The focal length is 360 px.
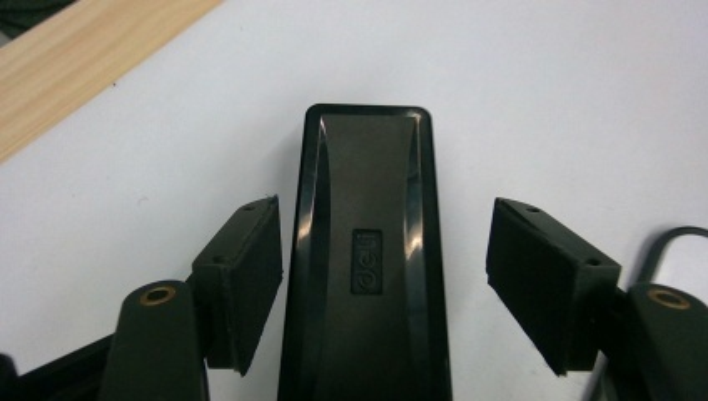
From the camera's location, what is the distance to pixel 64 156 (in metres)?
0.17

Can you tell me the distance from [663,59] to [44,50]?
0.35 m

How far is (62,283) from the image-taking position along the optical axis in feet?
0.47

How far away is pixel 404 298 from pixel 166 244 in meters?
0.10

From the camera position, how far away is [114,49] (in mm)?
210

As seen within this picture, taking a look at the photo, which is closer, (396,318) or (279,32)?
(396,318)

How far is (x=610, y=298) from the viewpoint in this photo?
0.219 feet

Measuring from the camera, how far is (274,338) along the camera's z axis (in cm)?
13.7

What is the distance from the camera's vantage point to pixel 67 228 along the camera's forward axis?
0.504 feet

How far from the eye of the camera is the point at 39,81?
203 millimetres

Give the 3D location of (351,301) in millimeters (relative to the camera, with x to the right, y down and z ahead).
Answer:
(-1, 32, 115)

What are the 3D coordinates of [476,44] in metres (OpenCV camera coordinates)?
(0.067, -0.086, 0.198)

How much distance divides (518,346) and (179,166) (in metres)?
0.16

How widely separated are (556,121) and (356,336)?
0.15 meters

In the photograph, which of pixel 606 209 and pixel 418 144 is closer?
pixel 418 144

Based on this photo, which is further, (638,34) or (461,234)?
(638,34)

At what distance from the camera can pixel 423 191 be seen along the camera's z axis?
5.10 inches

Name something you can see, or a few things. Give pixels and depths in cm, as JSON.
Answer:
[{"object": "eraser", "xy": [368, 251], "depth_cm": 12.1}]
